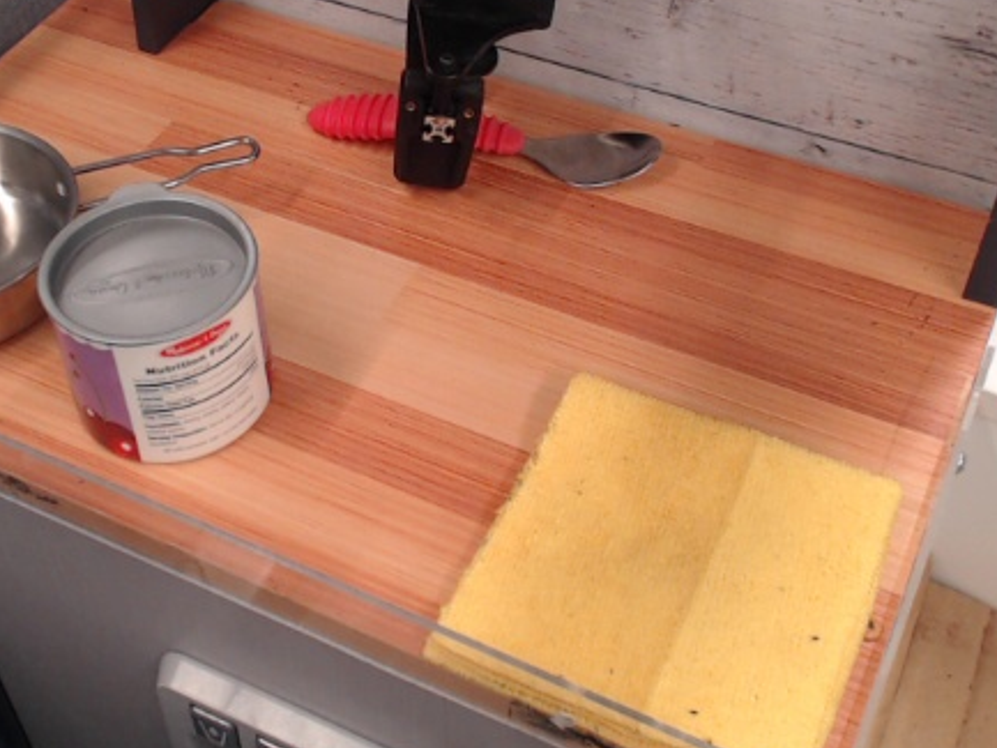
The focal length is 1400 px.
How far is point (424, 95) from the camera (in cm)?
47.3
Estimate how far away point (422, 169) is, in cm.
50.8
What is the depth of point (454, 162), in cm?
50.5
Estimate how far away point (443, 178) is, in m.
0.510
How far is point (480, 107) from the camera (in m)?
0.476
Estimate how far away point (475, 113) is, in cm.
47.8
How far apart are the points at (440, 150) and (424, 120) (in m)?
0.023
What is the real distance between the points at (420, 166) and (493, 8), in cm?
6.4
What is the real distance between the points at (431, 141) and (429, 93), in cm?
2.9
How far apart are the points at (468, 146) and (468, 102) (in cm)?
1.9
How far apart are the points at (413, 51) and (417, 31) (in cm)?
1.0
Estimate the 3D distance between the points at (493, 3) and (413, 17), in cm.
6.2
